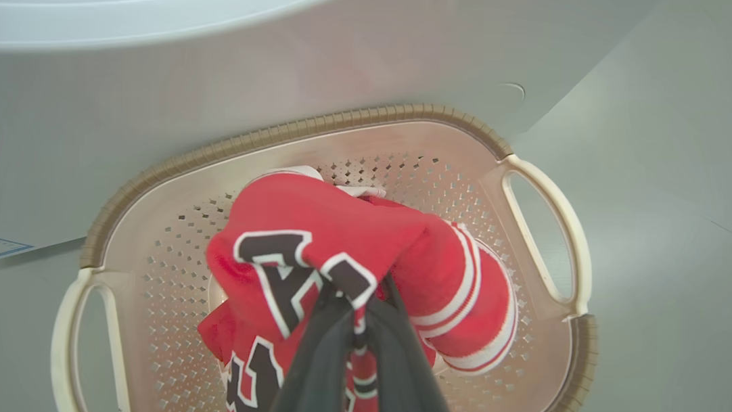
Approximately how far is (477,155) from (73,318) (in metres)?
0.254

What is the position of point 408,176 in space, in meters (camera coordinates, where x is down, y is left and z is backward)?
(-0.022, -0.032, -0.250)

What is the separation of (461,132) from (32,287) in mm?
407

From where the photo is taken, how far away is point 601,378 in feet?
1.182

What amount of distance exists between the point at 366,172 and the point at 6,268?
0.355 m

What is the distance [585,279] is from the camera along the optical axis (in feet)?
0.610

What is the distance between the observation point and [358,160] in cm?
23.8

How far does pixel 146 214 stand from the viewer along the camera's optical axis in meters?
0.201

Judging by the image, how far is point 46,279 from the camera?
29.3 centimetres

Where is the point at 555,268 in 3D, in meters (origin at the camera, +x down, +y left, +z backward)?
(0.075, -0.227, -0.398)

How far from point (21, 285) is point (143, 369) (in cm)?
21.2

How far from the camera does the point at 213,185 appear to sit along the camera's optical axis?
22.0cm

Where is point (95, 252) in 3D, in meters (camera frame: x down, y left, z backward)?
(0.026, 0.151, -0.175)

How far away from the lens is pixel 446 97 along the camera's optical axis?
25.1 centimetres

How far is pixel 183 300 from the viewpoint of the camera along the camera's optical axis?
238 millimetres

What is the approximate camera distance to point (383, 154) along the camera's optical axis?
23.5cm
